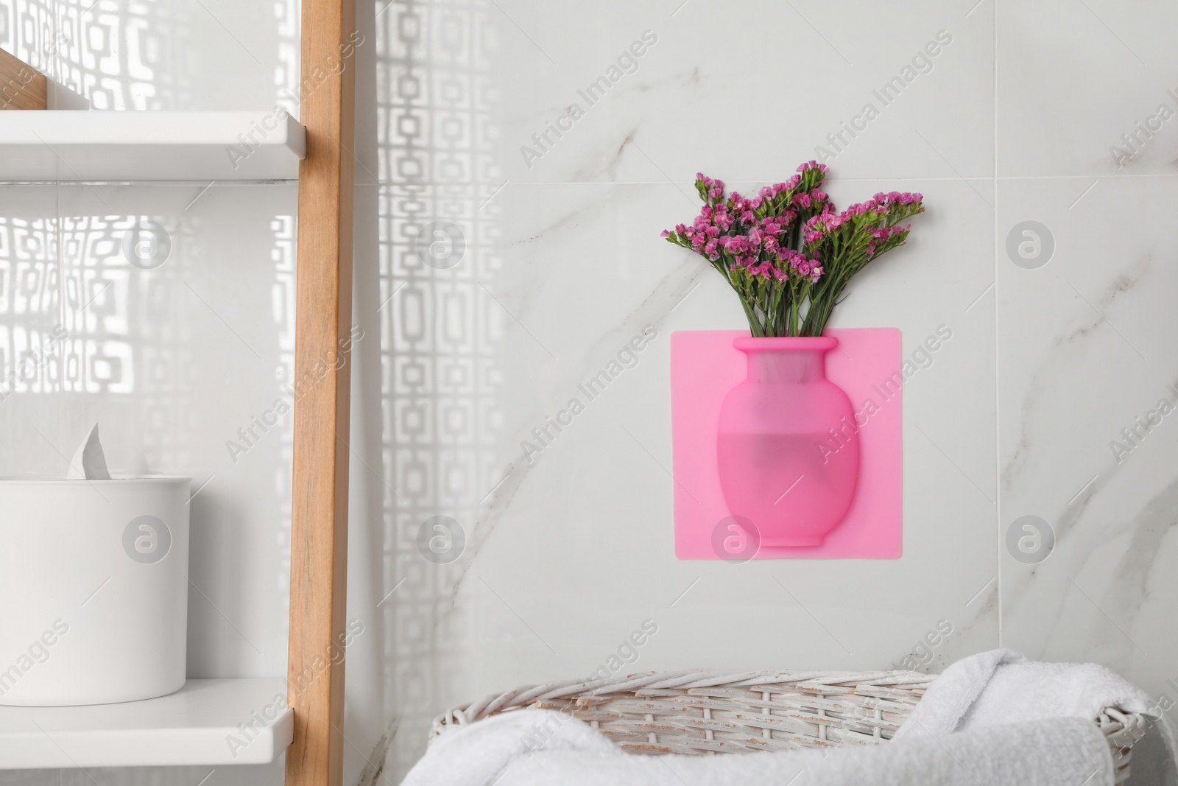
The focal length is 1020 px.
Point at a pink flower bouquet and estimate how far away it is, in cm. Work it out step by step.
Position in the image: (792, 247)
Edge pixels: (665, 237), (907, 235)
Size in the image = √((907 - 665)² + (237 - 235)²) = 242 px
Actual size ≈ 15.4 cm
Distance = focal length × actual size / size in the image = 1020 × 15.4 / 242 = 64.9 cm
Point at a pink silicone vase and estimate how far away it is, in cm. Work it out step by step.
Position in the image: (787, 442)
Edge pixels: (783, 338), (794, 544)
Size in the image = √((794 - 783)² + (544 - 338)²) = 206 px
Actual size ≈ 13.1 cm
Distance = focal length × actual size / size in the image = 1020 × 13.1 / 206 = 64.9 cm
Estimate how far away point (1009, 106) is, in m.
0.66
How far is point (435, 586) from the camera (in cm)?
65.6
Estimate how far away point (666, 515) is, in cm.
65.9
